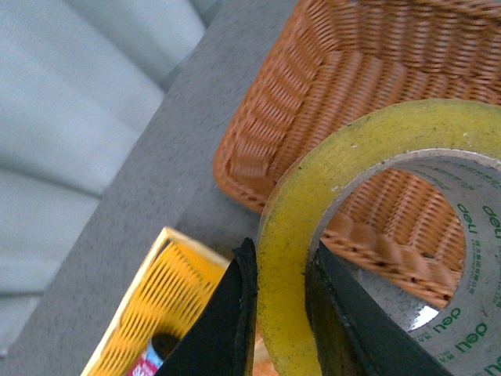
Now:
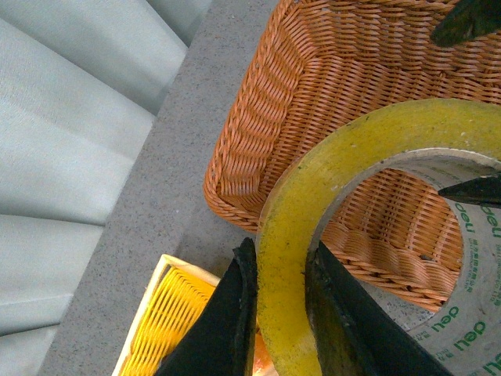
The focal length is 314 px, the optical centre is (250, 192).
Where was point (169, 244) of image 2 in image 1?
[167, 222]
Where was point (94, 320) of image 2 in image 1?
[80, 292]
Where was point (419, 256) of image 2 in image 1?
[422, 253]
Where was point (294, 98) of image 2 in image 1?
[311, 88]
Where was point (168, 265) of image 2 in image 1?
[168, 239]
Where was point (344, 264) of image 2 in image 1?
[350, 252]
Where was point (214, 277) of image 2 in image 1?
[215, 254]
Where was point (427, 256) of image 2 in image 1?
[429, 254]
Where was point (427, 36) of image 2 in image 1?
[450, 39]
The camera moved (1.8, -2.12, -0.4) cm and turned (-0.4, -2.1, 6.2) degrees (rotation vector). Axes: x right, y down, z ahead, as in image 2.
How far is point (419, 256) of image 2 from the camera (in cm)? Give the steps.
In image 1: (422, 253)
Lens distortion: small
Without the rotation = (422, 253) rotated by (0.4, 2.1, -6.2) degrees = (443, 232)
Disparity in x = 443 − 419 = 24 px
Pixels from centre = 443 − 250 = 193 px
Depth = (focal length × move right − pixels from centre × move ahead) / disparity = (314 × 1.8 − 193 × (-0.4)) / 24 = (565.2 − (-77.2)) / 24 = 642.4 / 24 = 26.8 cm
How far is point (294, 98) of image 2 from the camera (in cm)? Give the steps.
In image 1: (311, 88)
Lens distortion: small
Without the rotation = (311, 88) rotated by (0.4, 2.1, -6.2) degrees = (311, 78)
Disparity in y = 78 − 98 = -20 px
Pixels from centre = 78 − 192 = -114 px
Depth = (focal length × move down − pixels from centre × move ahead) / disparity = (314 × (-2.12) − (-114) × (-0.4)) / (-20) = (-665.68 − 45.6) / (-20) = -711.28 / (-20) = 35.6 cm
